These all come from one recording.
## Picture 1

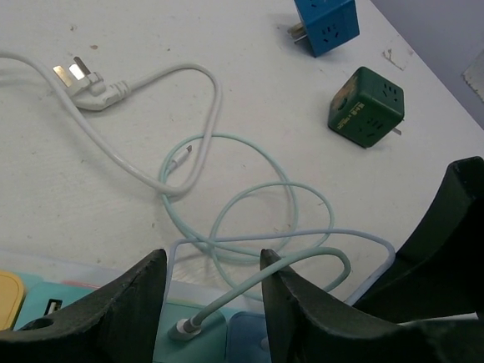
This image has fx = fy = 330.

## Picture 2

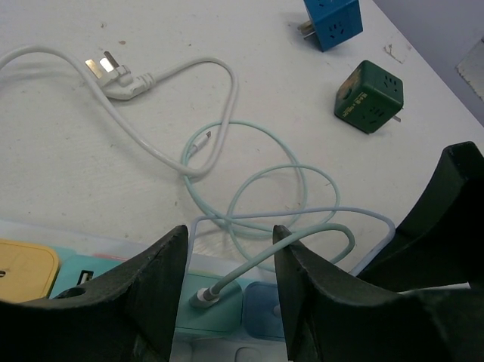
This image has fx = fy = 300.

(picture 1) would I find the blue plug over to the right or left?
Right.

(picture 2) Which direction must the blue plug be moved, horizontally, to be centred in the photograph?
Left.

